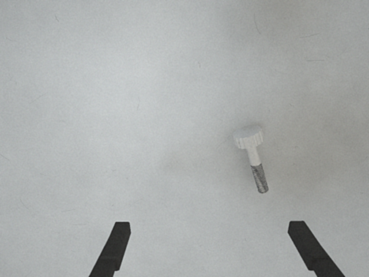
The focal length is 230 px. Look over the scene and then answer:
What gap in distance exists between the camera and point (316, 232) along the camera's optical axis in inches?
7.64

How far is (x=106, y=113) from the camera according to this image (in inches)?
6.04

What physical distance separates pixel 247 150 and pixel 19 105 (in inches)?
6.11

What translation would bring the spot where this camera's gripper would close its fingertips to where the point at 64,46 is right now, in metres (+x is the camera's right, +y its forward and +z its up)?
(-0.086, 0.028, 0.100)

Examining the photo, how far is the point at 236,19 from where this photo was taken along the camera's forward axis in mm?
135

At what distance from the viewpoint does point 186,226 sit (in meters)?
0.19

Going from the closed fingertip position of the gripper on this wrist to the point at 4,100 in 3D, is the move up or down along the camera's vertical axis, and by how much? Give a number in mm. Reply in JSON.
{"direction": "up", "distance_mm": 68}

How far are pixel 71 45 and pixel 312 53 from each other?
0.15 metres

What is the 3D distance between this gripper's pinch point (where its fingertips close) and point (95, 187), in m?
0.10

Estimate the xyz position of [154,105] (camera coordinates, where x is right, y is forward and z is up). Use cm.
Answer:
(-2.0, 15.2, 2.2)

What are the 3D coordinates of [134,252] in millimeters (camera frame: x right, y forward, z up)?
(-44, 199, -101)

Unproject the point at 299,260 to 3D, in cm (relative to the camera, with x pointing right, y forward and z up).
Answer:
(10.5, 20.5, -11.1)

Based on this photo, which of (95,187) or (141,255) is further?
(141,255)

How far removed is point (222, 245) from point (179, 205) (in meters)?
0.06

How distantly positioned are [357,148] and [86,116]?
0.20 metres

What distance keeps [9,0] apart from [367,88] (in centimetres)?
22.8

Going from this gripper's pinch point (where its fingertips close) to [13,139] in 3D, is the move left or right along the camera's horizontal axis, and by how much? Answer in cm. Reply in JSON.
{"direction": "left", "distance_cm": 13.2}

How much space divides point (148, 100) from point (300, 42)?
103mm

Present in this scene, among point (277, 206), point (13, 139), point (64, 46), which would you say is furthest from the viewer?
point (277, 206)

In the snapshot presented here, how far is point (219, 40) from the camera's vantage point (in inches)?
5.45

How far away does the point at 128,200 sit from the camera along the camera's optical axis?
179mm

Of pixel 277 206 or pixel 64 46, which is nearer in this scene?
pixel 64 46

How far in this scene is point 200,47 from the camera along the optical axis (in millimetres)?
140

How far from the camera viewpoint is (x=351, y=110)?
0.16 metres

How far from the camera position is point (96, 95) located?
149mm

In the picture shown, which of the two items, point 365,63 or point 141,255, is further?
point 141,255

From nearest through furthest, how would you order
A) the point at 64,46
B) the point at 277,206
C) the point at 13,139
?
the point at 64,46 < the point at 13,139 < the point at 277,206
